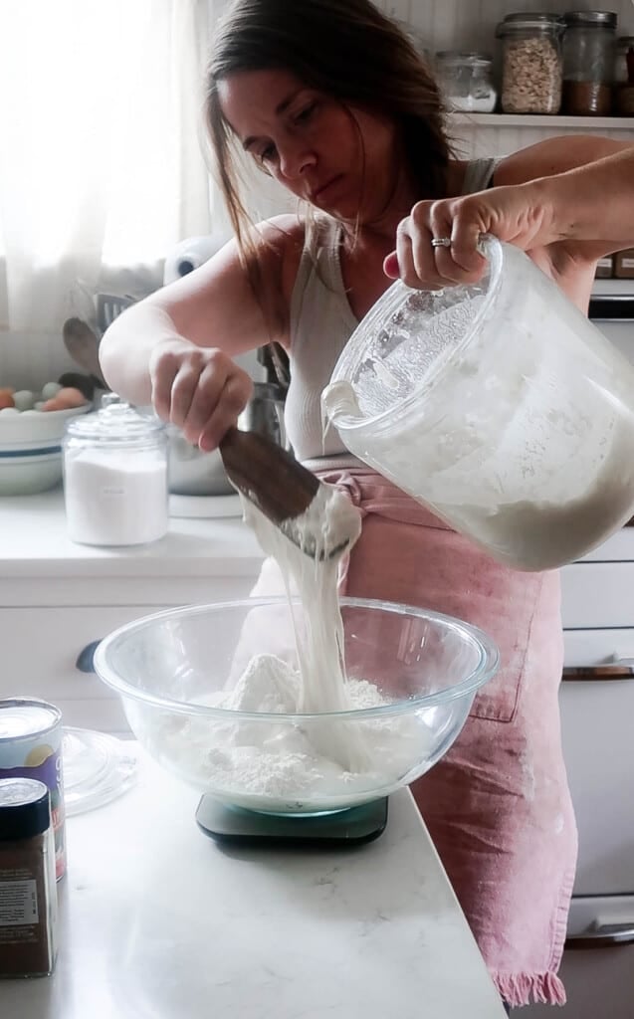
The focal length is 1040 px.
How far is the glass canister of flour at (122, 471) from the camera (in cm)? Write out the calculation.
Edges: (114, 395), (114, 548)
Real size ~ 22.3 cm
Size in the image = 548 - 395 = 153 px
Distance from the camera = focal length * real size / size in the image = 1040 * 22.3 / 153 = 151.6 cm
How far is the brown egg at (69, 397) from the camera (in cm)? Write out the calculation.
Edges: (52, 400), (86, 400)
Real size ~ 5.9 cm
Size in the image = 86 - 52 = 34 px
Distance from the camera = focal length * real size / size in the image = 1040 * 5.9 / 34 = 180.5 cm
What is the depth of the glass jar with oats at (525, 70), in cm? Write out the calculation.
Edges: (529, 13), (530, 114)
Real size ~ 17.4 cm
Size in the image = sqrt((530 - 529)**2 + (114 - 13)**2) = 101 px
Distance from the camera = focal length * real size / size in the image = 1040 * 17.4 / 101 = 179.2 cm
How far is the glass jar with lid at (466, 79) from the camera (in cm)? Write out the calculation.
Edges: (437, 82), (492, 82)
Real size ~ 9.5 cm
Size in the image = 492 - 437 = 55 px
Distance from the camera = focal length * real size / size in the image = 1040 * 9.5 / 55 = 179.6 cm
